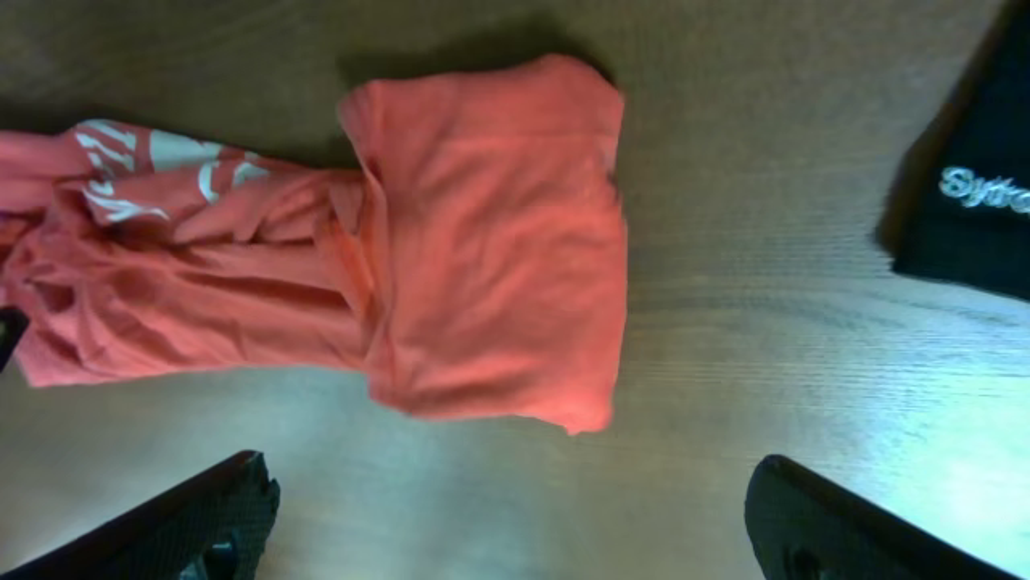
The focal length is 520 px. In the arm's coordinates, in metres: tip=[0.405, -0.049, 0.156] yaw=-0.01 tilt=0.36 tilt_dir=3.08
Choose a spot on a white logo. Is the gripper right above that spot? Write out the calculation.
White logo: pixel (995, 194)
Spot straight below the gripper: (639, 231)
Gap right in the picture ≈ 0.118 m
Gap up in the picture ≈ 0.030 m
Picture right, in the arm's axes = (cos(yaw), sin(yaw)) = (cos(-0.01), sin(-0.01)) = (1.000, -0.010)
Picture up, in the arm's axes = (-sin(yaw), cos(yaw)) = (0.010, 1.000)
Move = gap right · picture right + gap up · picture up = 0.118 · (1.000, -0.010) + 0.030 · (0.010, 1.000) = (0.118, 0.029) m
New position = tip + move = (0.405, -0.049) + (0.118, 0.029) = (0.523, -0.020) m
Length of the move = √(0.118² + 0.029²) = 0.122 m
Lined up (within 0.02 m)? 0.122 ≥ 0.02, so no
